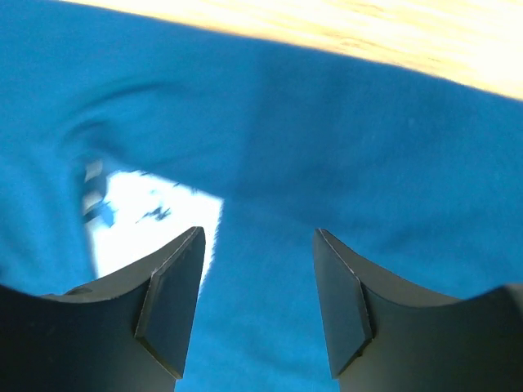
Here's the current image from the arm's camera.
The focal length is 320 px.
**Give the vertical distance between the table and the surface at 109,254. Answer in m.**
0.000 metres

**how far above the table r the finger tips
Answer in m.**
0.057 metres

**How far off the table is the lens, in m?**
0.192 metres

